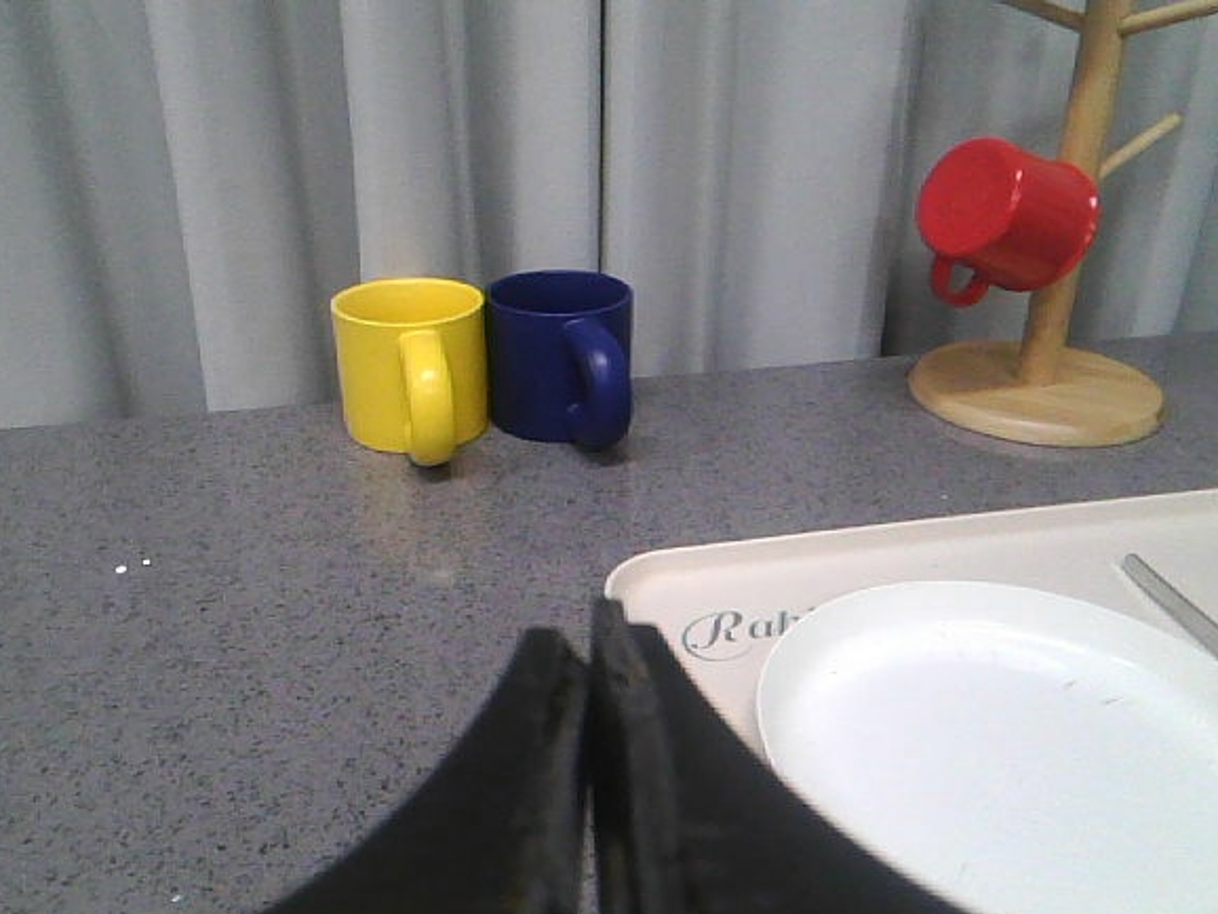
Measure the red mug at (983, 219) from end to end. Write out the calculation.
True size: about 9.3 cm
Endpoints: (922, 232), (1097, 195)
Size in the image = sqrt((1097 - 922)^2 + (232 - 195)^2) = 179 px
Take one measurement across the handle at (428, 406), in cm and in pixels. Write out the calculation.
True size: about 7.2 cm
Endpoints: (422, 332), (433, 464)
Size in the image = sqrt((433 - 422)^2 + (464 - 332)^2) = 132 px
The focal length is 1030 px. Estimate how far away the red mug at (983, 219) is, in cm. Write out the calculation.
Distance = focal length * true size / size in the image = 1030 * 9.3 / 179 = 53.5 cm
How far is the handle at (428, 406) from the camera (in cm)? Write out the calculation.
Distance = focal length * true size / size in the image = 1030 * 7.2 / 132 = 56.2 cm
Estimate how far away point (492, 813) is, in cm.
7.7
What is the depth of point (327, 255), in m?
0.661
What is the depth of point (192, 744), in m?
0.386
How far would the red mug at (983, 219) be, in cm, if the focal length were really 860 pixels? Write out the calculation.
Distance = focal length * true size / size in the image = 860 * 9.3 / 179 = 44.7 cm
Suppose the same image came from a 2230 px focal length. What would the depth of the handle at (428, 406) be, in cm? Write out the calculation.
Distance = focal length * true size / size in the image = 2230 * 7.2 / 132 = 121.6 cm
